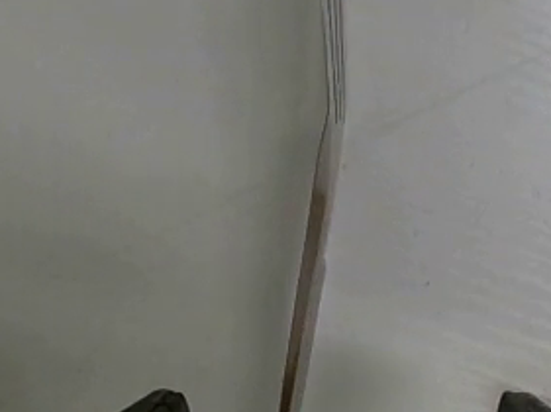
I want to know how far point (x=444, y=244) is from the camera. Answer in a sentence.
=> From the lens, point (x=444, y=244) is about 187 mm away.
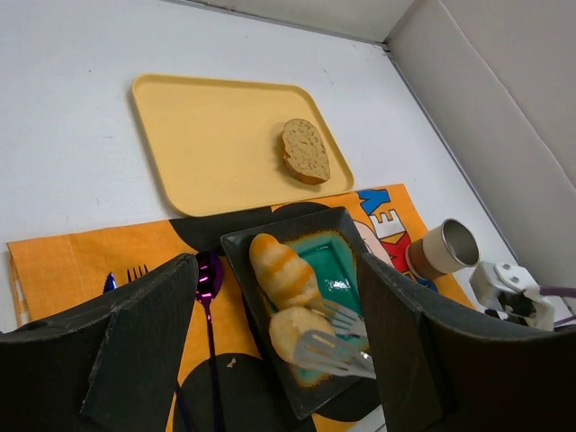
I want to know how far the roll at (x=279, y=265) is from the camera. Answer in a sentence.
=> From the lens, the roll at (x=279, y=265) is about 384 mm away.
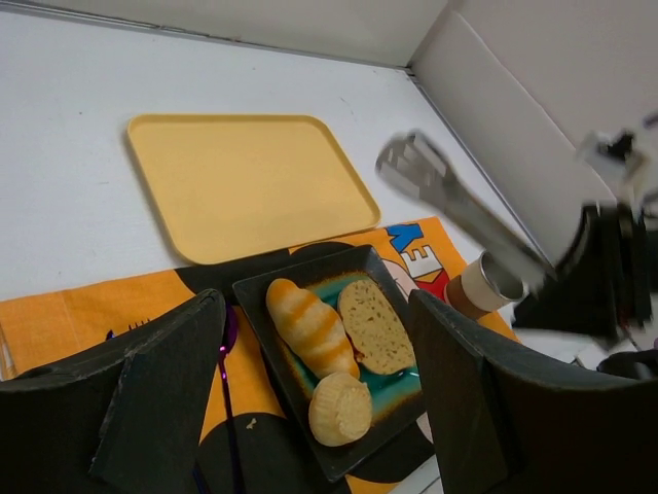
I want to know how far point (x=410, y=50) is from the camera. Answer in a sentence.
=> From the lens, point (x=410, y=50) is about 952 mm away.
